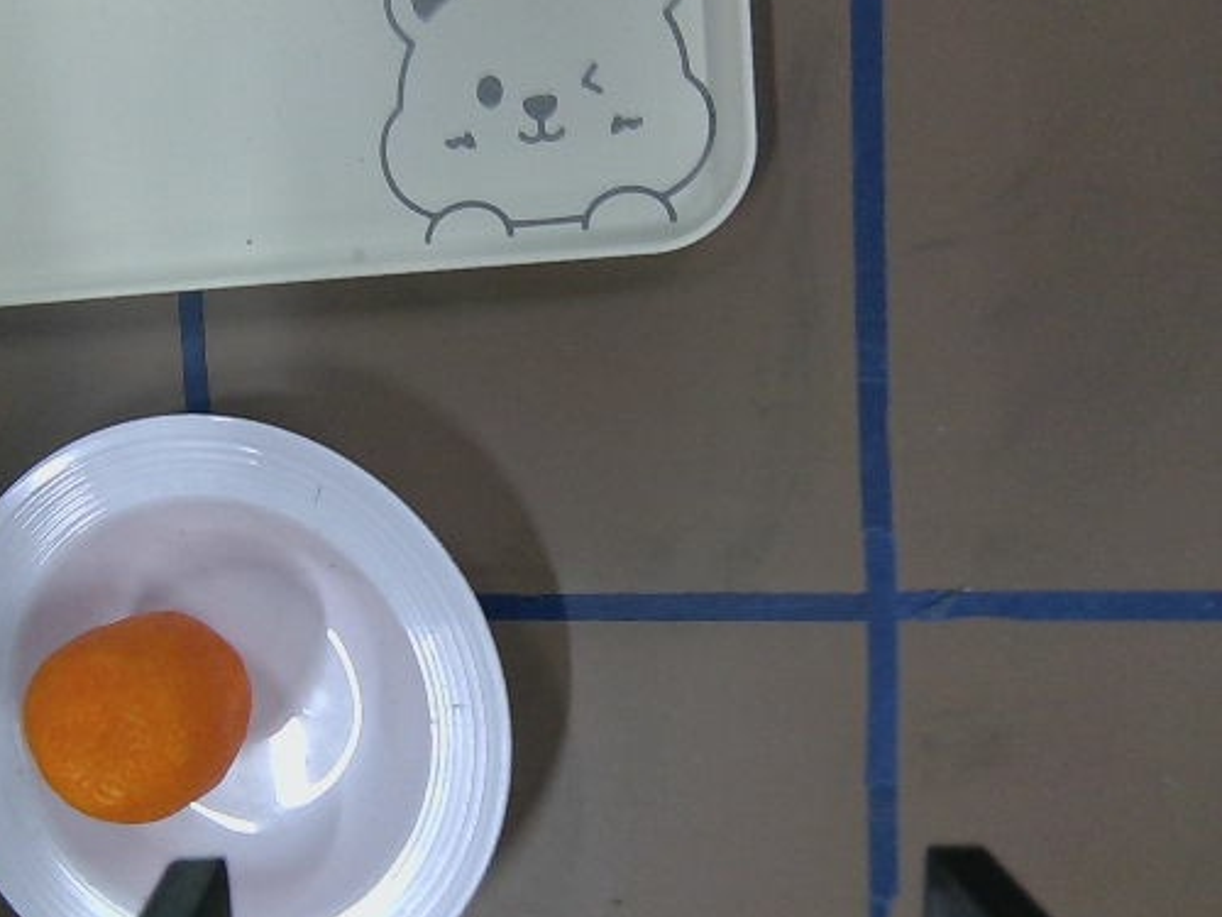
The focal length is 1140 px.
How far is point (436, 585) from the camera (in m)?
0.387
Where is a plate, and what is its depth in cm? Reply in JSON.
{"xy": [353, 817], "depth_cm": 42.8}
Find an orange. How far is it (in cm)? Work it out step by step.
Position in the image: (142, 703)
Endpoints: (98, 630), (184, 802)
Size in the image = √((184 - 98)² + (802 - 630)²) = 192 px
True size ≈ 6.6 cm
Distance = focal length × true size / size in the image = 1140 × 6.6 / 192 = 39.2 cm
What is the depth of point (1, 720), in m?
0.435
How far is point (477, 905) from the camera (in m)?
0.432
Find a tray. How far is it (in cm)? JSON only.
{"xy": [37, 91], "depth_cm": 42.9}
